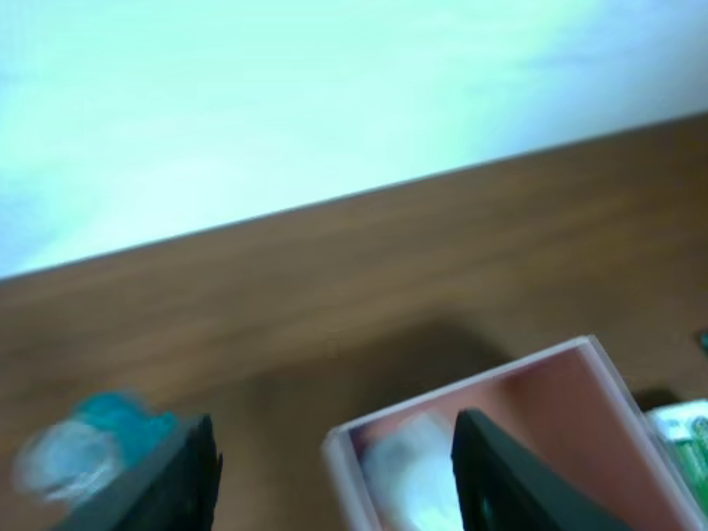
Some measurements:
What's the spacing between the jaw tips and the green packet?
A. 80 cm
B. 41 cm
B
